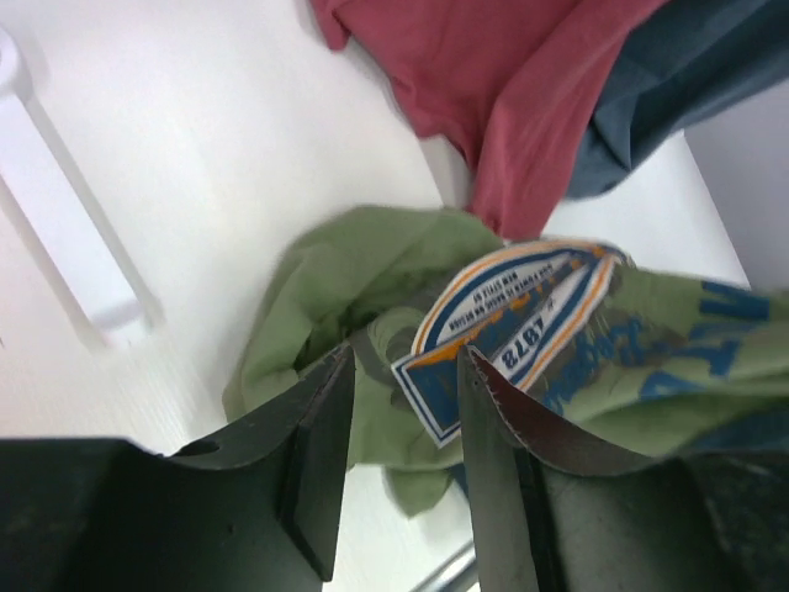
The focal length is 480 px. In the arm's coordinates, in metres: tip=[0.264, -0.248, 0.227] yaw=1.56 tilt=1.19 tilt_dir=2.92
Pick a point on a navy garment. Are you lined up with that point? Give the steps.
Navy garment: pixel (703, 56)
Where the gripper would land if lowered vertically: (266, 396)
Offset right in the image ≈ 0.295 m
Offset up in the image ≈ 0.267 m
Image right, in the arm's axes = (cos(yaw), sin(yaw)) = (cos(1.56), sin(1.56)) = (0.011, 1.000)
Image up, in the arm's axes = (-sin(yaw), cos(yaw)) = (-1.000, 0.011)
Move = offset right * image right + offset up * image up = 0.295 * (0.011, 1.000) + 0.267 * (-1.000, 0.011) = (-0.264, 0.298) m
New position = tip + move = (0.264, -0.248) + (-0.264, 0.298) = (0.000, 0.050) m
Distance to move = sqrt((-0.264)^2 + 0.298^2) = 0.398 m
Lined up (within 0.02 m)? 0.398 >= 0.02, so no
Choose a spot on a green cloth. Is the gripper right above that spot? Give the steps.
Green cloth: pixel (374, 262)
Where the gripper would land if lowered vertically: (266, 396)
Offset right in the image ≈ 0.058 m
Offset up in the image ≈ 0.091 m
Image right, in the arm's axes = (cos(yaw), sin(yaw)) = (cos(1.56), sin(1.56)) = (0.011, 1.000)
Image up, in the arm's axes = (-sin(yaw), cos(yaw)) = (-1.000, 0.011)
Move = offset right * image right + offset up * image up = 0.058 * (0.011, 1.000) + 0.091 * (-1.000, 0.011) = (-0.090, 0.059) m
New position = tip + move = (0.264, -0.248) + (-0.090, 0.059) = (0.174, -0.189) m
Distance to move = sqrt((-0.090)^2 + 0.059^2) = 0.108 m
Lined up (within 0.02 m)? 0.108 >= 0.02, so no
